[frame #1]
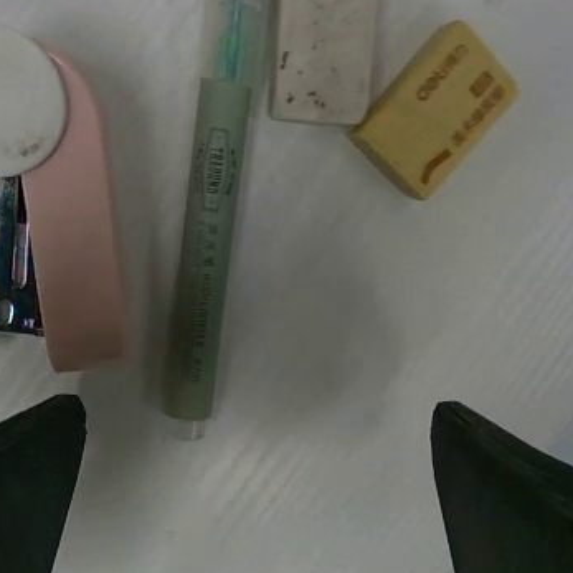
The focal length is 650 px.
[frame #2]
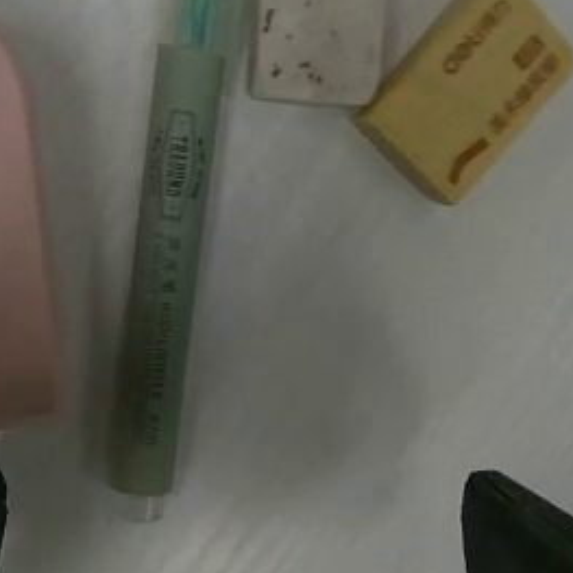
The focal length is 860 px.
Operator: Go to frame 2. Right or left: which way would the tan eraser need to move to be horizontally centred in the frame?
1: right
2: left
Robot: 2
